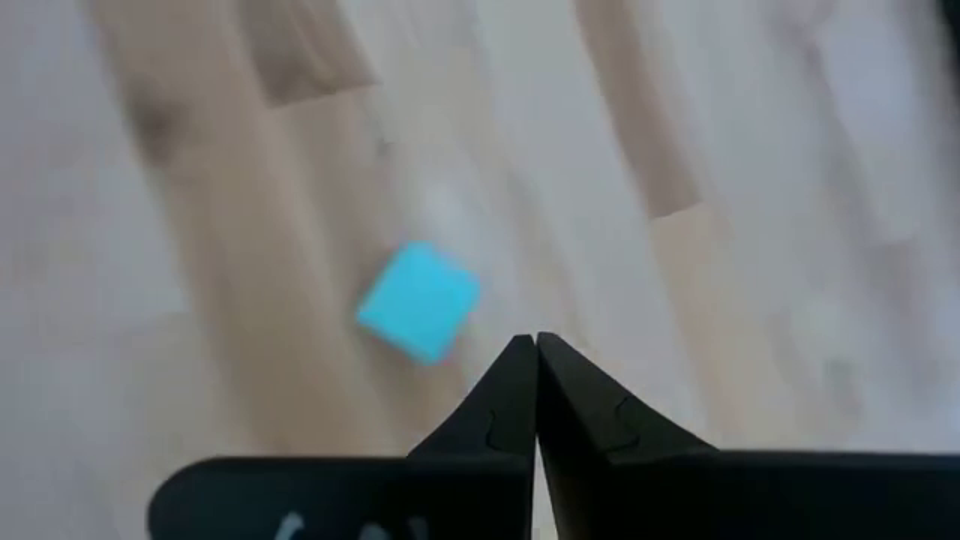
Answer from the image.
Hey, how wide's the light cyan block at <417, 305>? ~33 millimetres.
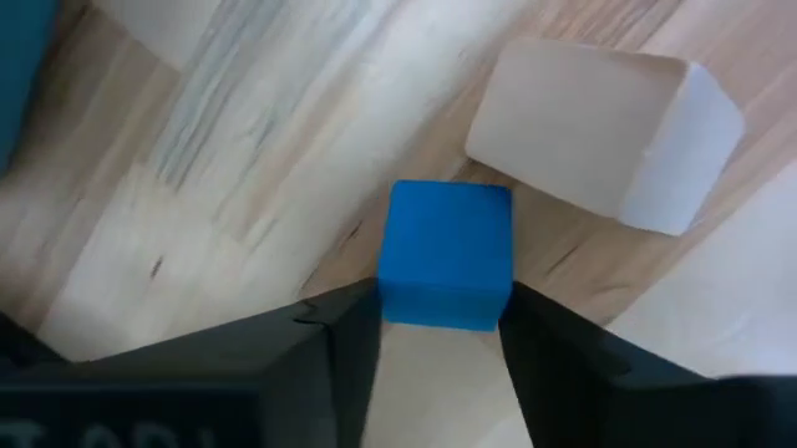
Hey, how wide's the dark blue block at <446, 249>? ~31 millimetres.
